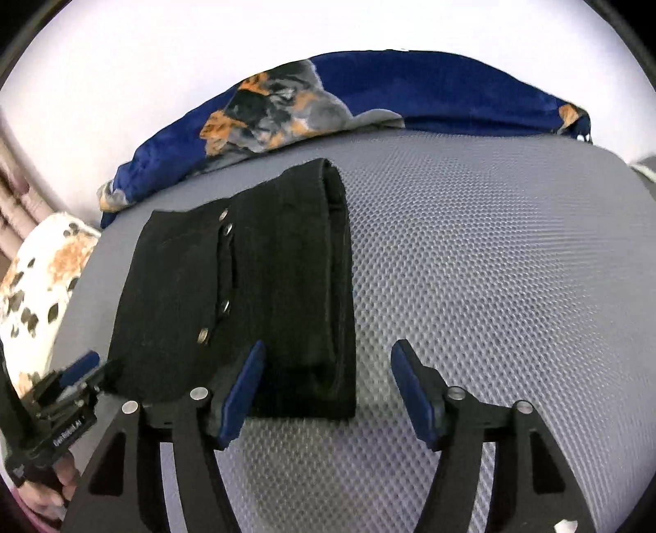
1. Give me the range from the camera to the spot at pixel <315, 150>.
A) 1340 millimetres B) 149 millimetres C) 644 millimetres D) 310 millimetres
D
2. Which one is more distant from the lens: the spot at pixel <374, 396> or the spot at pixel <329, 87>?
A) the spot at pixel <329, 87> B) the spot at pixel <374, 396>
A
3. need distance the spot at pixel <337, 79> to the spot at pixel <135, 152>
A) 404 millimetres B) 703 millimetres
A
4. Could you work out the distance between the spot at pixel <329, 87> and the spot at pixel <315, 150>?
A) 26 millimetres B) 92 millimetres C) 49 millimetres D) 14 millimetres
B
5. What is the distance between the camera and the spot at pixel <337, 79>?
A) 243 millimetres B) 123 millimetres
A
